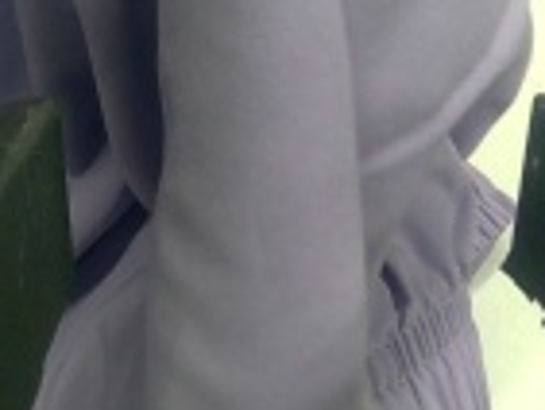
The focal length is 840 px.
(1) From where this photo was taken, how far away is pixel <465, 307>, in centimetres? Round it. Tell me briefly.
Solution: From where the picture was taken, pixel <465, 307> is about 15 centimetres away.
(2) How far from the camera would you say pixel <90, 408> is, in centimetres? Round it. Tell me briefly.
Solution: From the lens, pixel <90, 408> is about 11 centimetres away.
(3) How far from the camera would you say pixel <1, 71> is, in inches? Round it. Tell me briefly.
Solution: Pixel <1, 71> is at a depth of 4 inches.
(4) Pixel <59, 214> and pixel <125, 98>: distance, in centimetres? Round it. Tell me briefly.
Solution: The vector from pixel <59, 214> to pixel <125, 98> has a length of 2 centimetres.
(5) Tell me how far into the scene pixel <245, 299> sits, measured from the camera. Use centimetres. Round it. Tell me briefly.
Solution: Pixel <245, 299> appears at a camera distance of 9 centimetres.
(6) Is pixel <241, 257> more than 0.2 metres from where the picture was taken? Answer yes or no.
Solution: no
